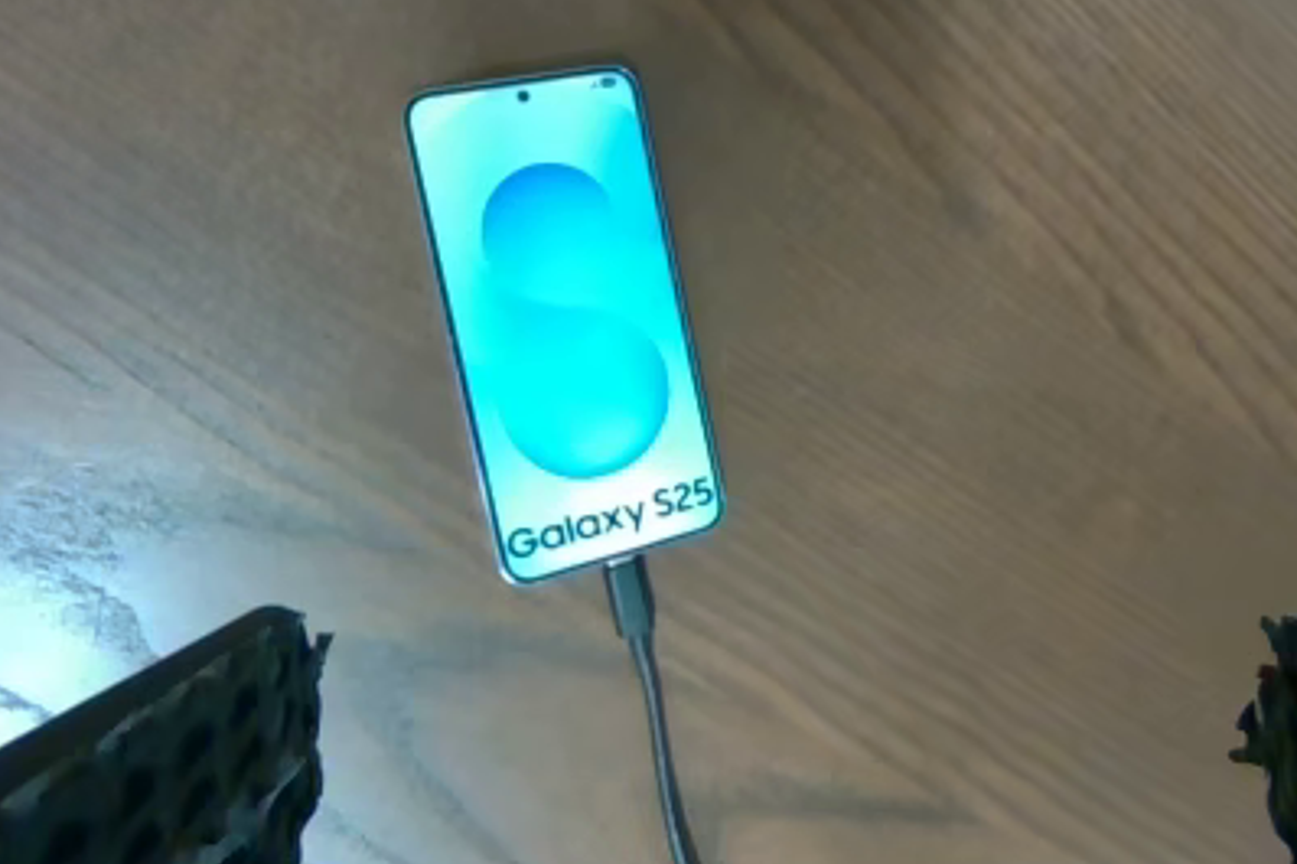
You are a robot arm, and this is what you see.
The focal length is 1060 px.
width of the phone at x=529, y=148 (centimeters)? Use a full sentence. In reality, the phone at x=529, y=148 is 7 cm wide.
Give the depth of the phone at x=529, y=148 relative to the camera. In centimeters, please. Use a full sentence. The depth of the phone at x=529, y=148 is 31 cm.
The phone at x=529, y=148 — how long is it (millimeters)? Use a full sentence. At full length, the phone at x=529, y=148 measures close to 143 mm.
